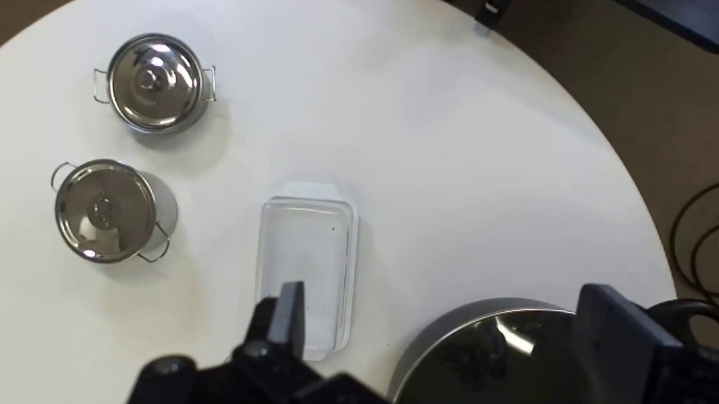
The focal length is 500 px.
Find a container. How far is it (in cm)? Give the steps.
Location: (116, 209)
Edge pixels: (113, 160), (114, 261)
Span in the image = √((114 - 113)² + (261 - 160)²) = 101 px
True span ≈ 9.6 cm
Depth = focal length × true span / span in the image = 500 × 9.6 / 101 = 47.5 cm
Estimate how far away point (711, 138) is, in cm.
123.2
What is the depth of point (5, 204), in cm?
54.7
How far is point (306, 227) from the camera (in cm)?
52.0
